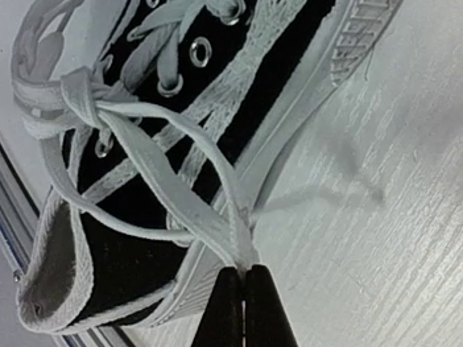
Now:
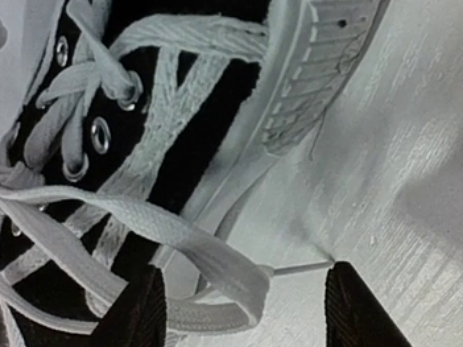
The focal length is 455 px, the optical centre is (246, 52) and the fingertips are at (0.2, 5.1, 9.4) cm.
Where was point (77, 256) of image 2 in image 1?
[162, 168]
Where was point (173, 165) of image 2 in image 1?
[267, 68]
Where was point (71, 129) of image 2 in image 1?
[167, 53]
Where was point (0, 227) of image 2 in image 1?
[82, 152]
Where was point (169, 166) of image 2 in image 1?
[264, 69]
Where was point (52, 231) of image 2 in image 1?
[142, 143]
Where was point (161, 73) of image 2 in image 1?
out of view
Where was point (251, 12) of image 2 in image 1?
out of view
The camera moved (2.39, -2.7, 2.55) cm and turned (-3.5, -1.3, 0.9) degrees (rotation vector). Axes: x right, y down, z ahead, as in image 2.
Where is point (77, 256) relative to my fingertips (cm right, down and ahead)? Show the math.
In image 1: (162, 168)
Lens distortion: too large to triangulate
Depth ~ 9.3 cm
Right of the camera ~ -3.9 cm
Down from the camera ~ 4.7 cm
Offset = (right, down, depth) - fingertips = (-3.9, 4.7, 9.3) - (0.2, 5.1, 9.4) = (-4.1, -0.4, -0.1) cm
Would closing now pinch that exact spot? maybe
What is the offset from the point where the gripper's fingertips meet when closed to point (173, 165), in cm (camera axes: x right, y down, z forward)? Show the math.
In image 1: (267, 68)
Lens distortion: small
With the camera's turn undone = (267, 68) rotated by (3.5, 1.3, -0.9) degrees = (277, 40)
Shift in y = 40 - 165 = -125 px
Pixels from centre = 40 - 52 = -12 px
Depth = (focal length * move down - pixels from centre * move ahead) / shift = (455 * (-2.7) - (-12) * 2.55) / (-125) = (-1228.5 - (-30.6)) / (-125) = -1197.9 / (-125) = 9.6 cm
Right of the camera = (x - centre x) * depth / focal length = (173 - 246) * 9.6 / 455 = -1.5 cm
Down from the camera = (y - centre y) * depth / focal length = (165 - 52) * 9.6 / 455 = 2.4 cm
Offset = (right, down, depth) - fingertips = (-1.5, 2.4, 9.6) - (0.2, 5.1, 9.4) = (-1.7, -2.7, 0.2) cm
Would closing now pinch that exact spot? no
